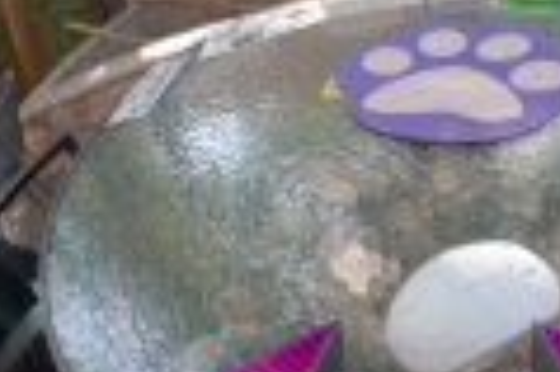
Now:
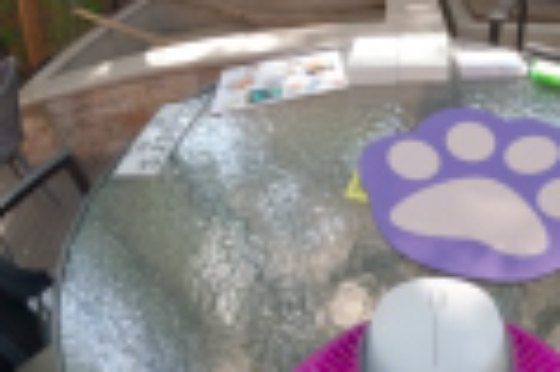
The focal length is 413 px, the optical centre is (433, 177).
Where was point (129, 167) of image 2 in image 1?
[120, 115]
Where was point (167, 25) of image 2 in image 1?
[159, 29]
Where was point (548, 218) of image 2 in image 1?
[520, 91]
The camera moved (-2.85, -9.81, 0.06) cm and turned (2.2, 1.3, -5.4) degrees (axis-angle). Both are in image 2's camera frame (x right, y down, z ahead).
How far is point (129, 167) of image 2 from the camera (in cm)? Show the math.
Match in image 1: (120, 115)
Lens distortion: too large to triangulate
Depth by eye: about 44.8 cm
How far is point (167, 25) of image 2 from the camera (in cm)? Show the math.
Match in image 1: (159, 29)
Lens distortion: too large to triangulate
Depth by eye: about 290.6 cm
